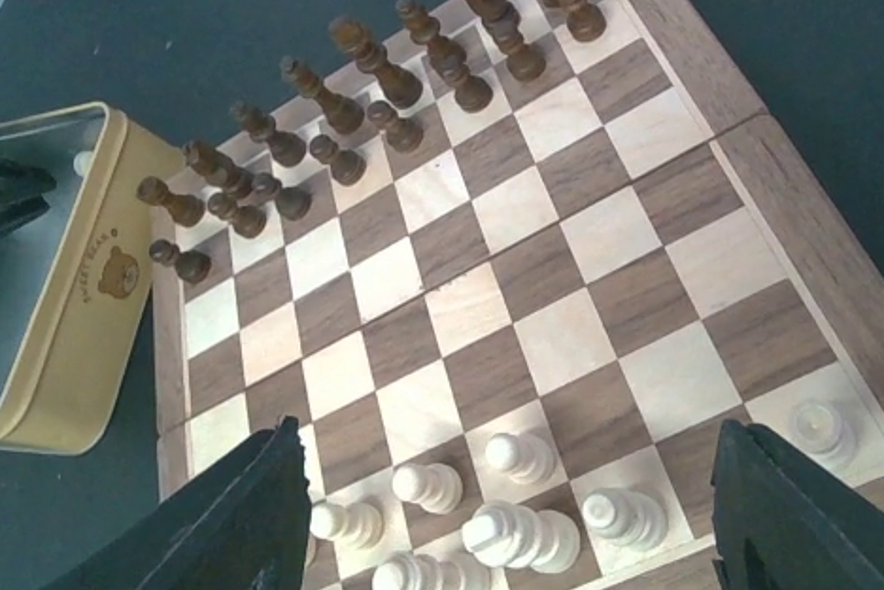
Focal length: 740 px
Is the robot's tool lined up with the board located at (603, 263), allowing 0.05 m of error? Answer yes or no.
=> no
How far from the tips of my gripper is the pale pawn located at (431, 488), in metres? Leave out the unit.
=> 0.157
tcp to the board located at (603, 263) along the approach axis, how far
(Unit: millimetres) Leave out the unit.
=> 160
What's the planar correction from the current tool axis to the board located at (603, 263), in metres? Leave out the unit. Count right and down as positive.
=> 0.035, 0.062
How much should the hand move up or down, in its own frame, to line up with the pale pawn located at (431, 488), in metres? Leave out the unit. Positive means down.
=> 0.115
